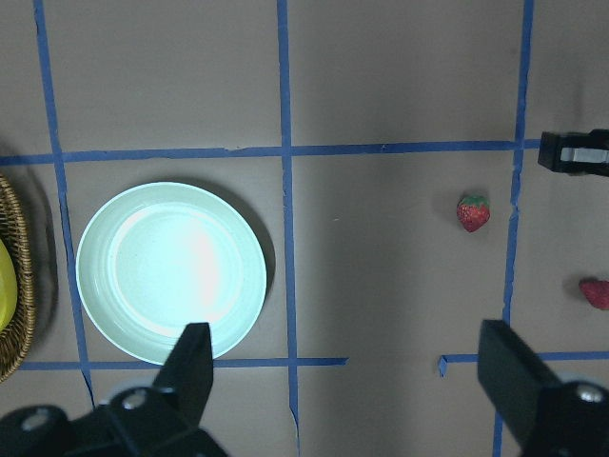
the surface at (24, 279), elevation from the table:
36 mm
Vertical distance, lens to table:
463 mm
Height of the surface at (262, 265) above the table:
19 mm
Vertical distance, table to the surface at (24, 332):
34 mm
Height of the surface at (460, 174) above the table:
0 mm
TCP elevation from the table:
315 mm
